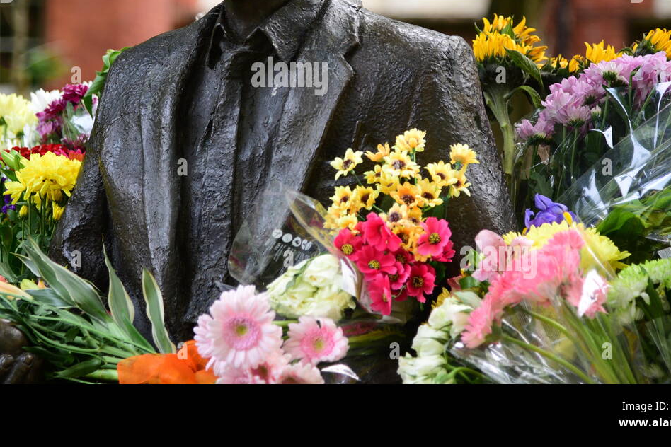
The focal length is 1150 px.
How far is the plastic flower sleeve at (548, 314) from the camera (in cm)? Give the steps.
Opposite edges: (451, 349), (627, 349)
Physical span ≈ 33.6 cm
Apparent span = 627 − 451 = 176 px
Depth = focal length × physical span / apparent span = 1150 × 33.6 / 176 = 219.5 cm
